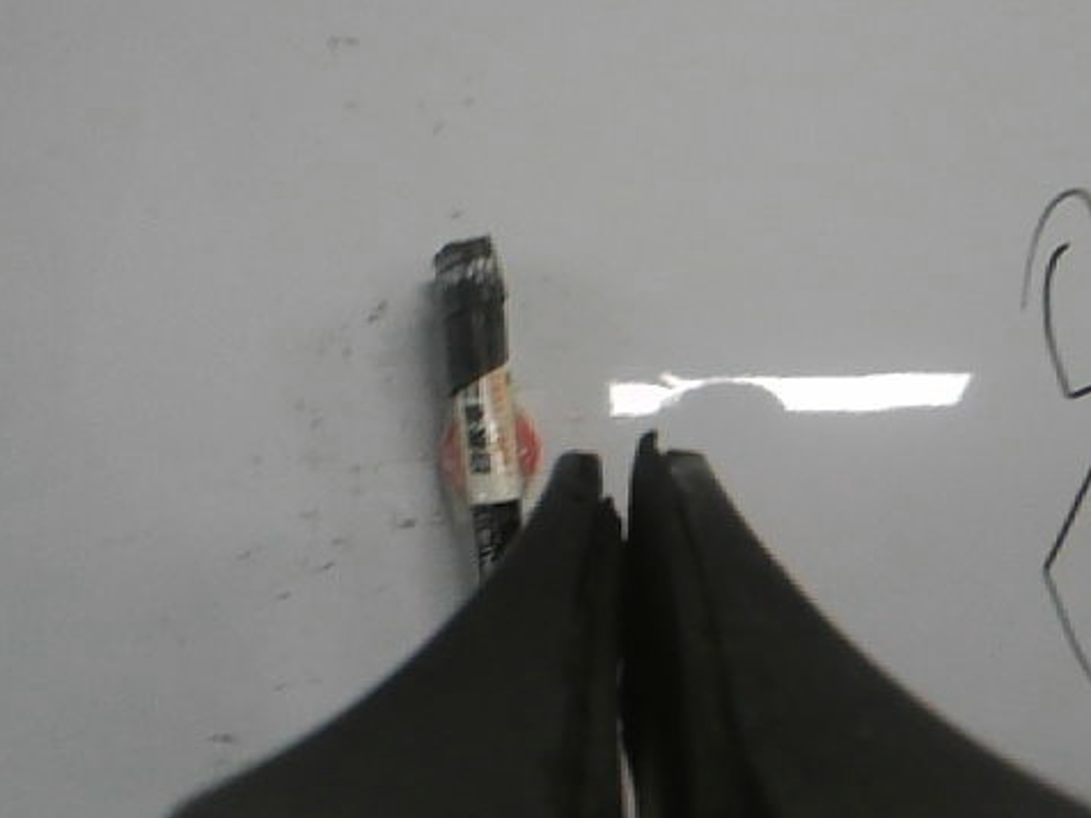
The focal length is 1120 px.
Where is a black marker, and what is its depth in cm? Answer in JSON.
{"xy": [484, 466], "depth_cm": 33.0}
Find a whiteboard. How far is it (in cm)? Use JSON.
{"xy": [255, 42], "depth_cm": 37.2}
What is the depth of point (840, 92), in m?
0.386
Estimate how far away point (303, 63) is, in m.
0.372
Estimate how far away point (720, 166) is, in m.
0.378
